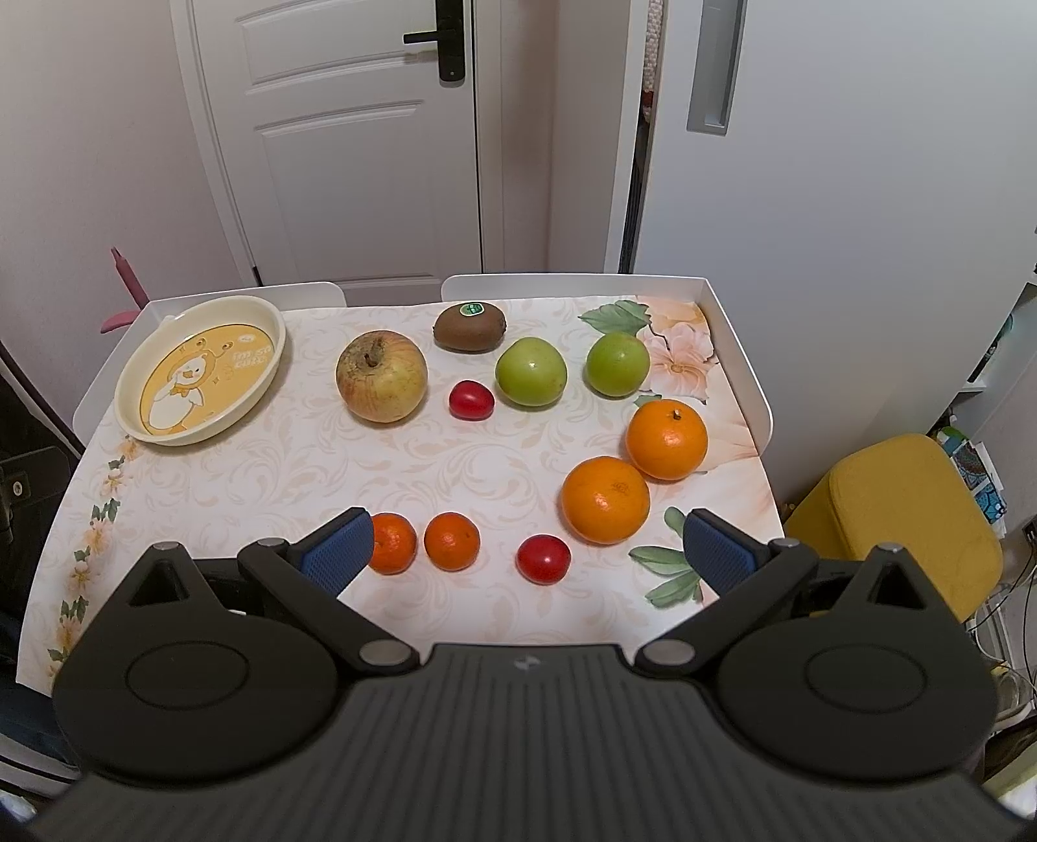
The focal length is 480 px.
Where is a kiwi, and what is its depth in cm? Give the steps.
Location: (468, 327)
Edges: (433, 328), (506, 328)
Apparent span = 506 - 433 = 73 px
Actual span ≈ 6.6 cm
Distance from the camera = focal length · actual span / apparent span = 480 · 6.6 / 73 = 43.4 cm
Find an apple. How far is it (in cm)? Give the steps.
Location: (381, 375)
Edges: (370, 331), (393, 423)
Apparent span = √((393 - 370)² + (423 - 331)²) = 95 px
Actual span ≈ 7.3 cm
Distance from the camera = focal length · actual span / apparent span = 480 · 7.3 / 95 = 36.9 cm
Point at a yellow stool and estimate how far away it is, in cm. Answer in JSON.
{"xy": [900, 512], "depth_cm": 66.8}
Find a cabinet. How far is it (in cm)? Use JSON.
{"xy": [842, 161], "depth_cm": 42.5}
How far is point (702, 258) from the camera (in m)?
0.534
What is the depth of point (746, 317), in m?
0.602
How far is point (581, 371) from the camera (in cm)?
42.4
